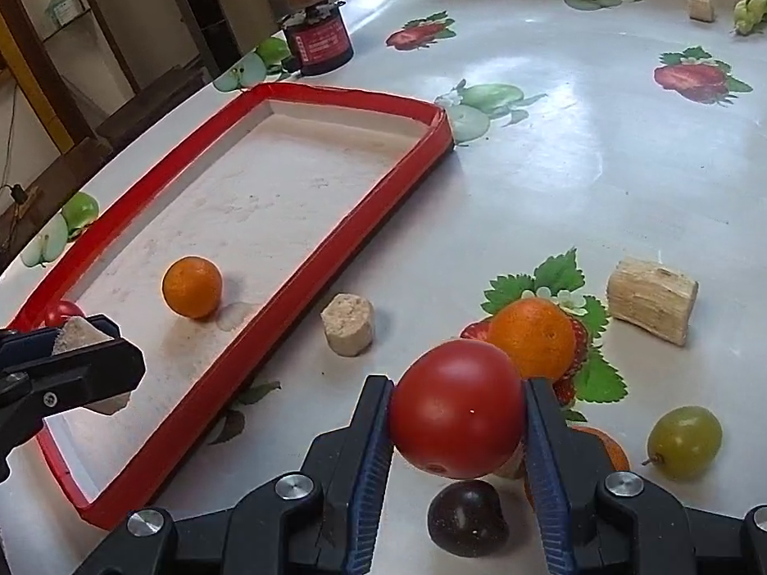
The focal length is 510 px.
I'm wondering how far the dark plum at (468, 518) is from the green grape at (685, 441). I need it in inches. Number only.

3.0

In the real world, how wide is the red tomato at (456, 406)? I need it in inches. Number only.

1.2

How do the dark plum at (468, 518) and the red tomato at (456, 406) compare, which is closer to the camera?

red tomato

